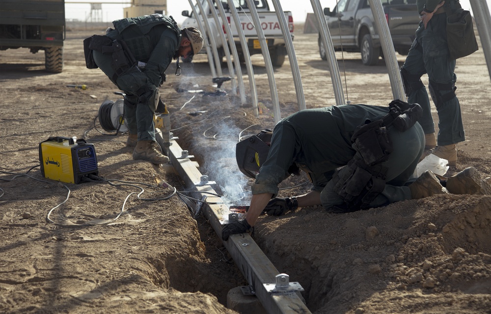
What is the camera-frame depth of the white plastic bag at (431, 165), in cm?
410.2
